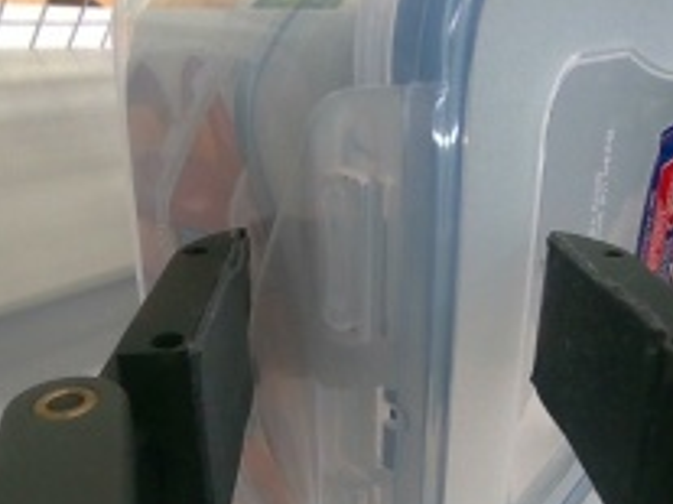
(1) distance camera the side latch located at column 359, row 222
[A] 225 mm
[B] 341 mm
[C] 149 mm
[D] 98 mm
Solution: [D]
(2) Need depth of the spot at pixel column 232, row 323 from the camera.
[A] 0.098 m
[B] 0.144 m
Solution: [A]
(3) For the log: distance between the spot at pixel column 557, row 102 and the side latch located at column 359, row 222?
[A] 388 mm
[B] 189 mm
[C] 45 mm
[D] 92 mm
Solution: [C]
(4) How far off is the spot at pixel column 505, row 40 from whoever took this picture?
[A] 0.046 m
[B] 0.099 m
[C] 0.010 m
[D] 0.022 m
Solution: [B]
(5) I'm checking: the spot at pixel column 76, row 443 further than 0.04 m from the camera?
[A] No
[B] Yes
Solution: [B]
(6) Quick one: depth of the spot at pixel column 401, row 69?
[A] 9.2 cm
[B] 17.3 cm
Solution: [A]
